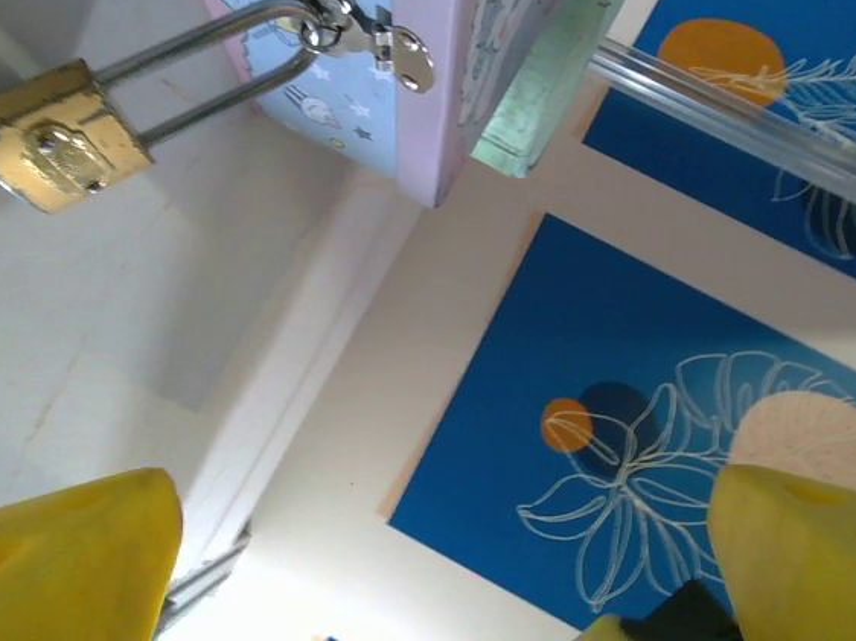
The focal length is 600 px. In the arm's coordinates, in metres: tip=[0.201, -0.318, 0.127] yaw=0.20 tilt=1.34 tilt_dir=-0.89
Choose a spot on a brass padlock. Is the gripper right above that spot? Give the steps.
Brass padlock: pixel (49, 139)
Spot straight below the gripper: left of the picture
Error right in the picture ≈ 0.022 m
Error up in the picture ≈ -0.014 m
Picture right, in the arm's axes = (cos(yaw), sin(yaw)) = (cos(0.20), sin(0.20)) = (0.980, 0.199)
Picture up, in the arm's axes = (-sin(yaw), cos(yaw)) = (-0.199, 0.980)
Move = error right × picture right + error up × picture up = 0.022 × (0.980, 0.199) + (-0.014) × (-0.199, 0.980) = (0.024, -0.009) m
Target = tip + move = (0.201, -0.318) + (0.024, -0.009) = (0.225, -0.327) m
Distance to move = √(0.024² + (-0.009)²) = 0.026 m
Lined up (within 0.02 m)? 0.026 ≥ 0.02, so no
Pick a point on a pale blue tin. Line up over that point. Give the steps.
Pale blue tin: pixel (402, 2)
Spot straight below the gripper: left of the picture
Error right in the picture ≈ 0.076 m
Error up in the picture ≈ -0.016 m
Picture right, in the arm's axes = (cos(yaw), sin(yaw)) = (cos(0.20), sin(0.20)) = (0.980, 0.199)
Picture up, in the arm's axes = (-sin(yaw), cos(yaw)) = (-0.199, 0.980)
Move = error right × picture right + error up × picture up = 0.076 × (0.980, 0.199) + (-0.016) × (-0.199, 0.980) = (0.078, -0.001) m
Target = tip + move = (0.201, -0.318) + (0.078, -0.001) = (0.279, -0.319) m
Distance to move = √(0.078² + (-0.001)²) = 0.078 m
Lined up before the move (within 0.02 m)? 0.078 ≥ 0.02, so no
